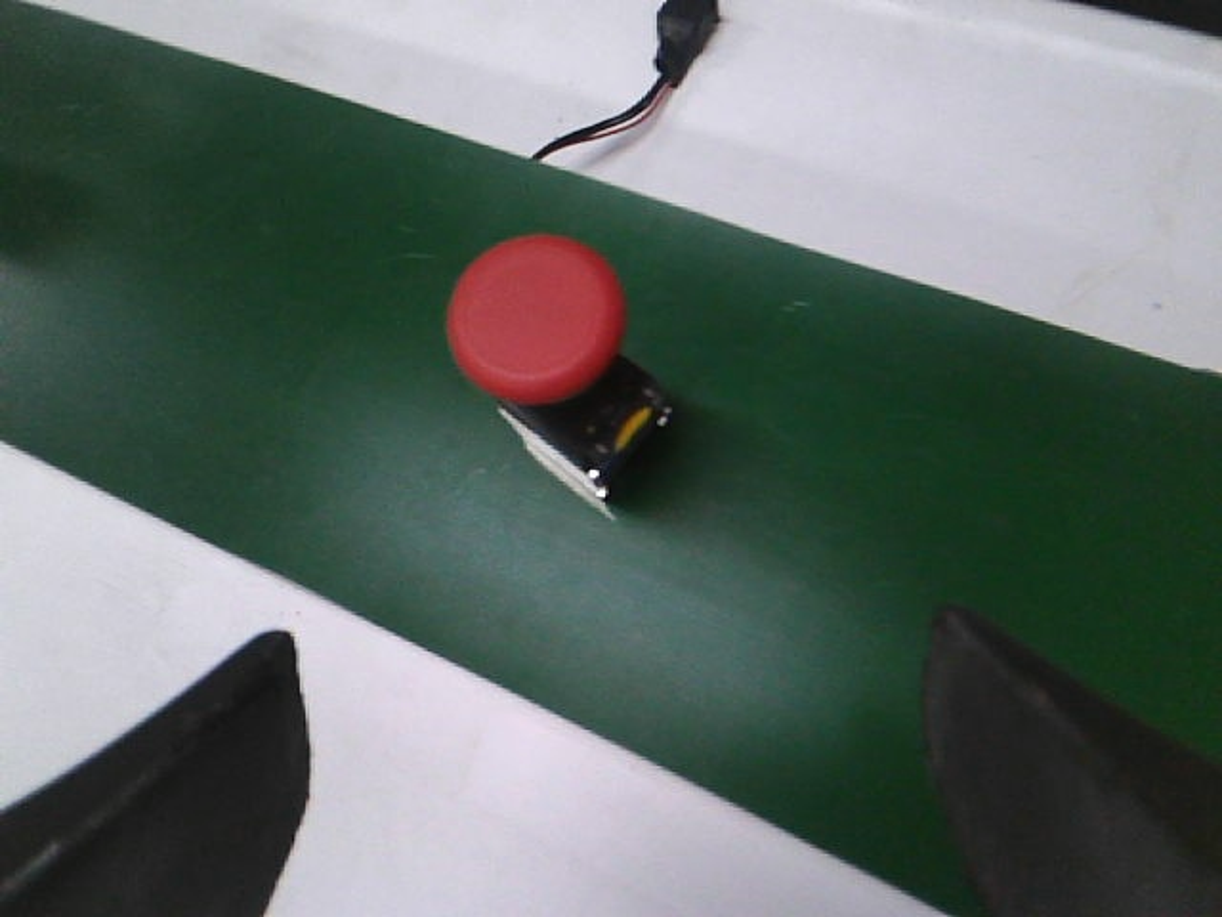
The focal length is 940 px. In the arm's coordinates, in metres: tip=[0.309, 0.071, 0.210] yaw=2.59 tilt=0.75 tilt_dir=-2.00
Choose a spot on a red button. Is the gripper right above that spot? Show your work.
Red button: at (537, 319)
Where the gripper would land: (686, 755)
Gap right in the image ≈ -0.019 m
Gap up in the image ≈ 0.071 m
Image right, in the arm's axes = (cos(yaw), sin(yaw)) = (cos(2.59), sin(2.59)) = (-0.852, 0.524)
Image up, in the arm's axes = (-sin(yaw), cos(yaw)) = (-0.524, -0.852)
Move = gap right × image right + gap up × image up = -0.019 × (-0.852, 0.524) + 0.071 × (-0.524, -0.852) = (-0.021, -0.070) m
Target = tip + move = (0.309, 0.071) + (-0.021, -0.070) = (0.288, 0.001) m
Length of the move = √((-0.021)² + (-0.070)²) = 0.073 m
Lined up (within 0.02 m)? 0.073 ≥ 0.02, so no
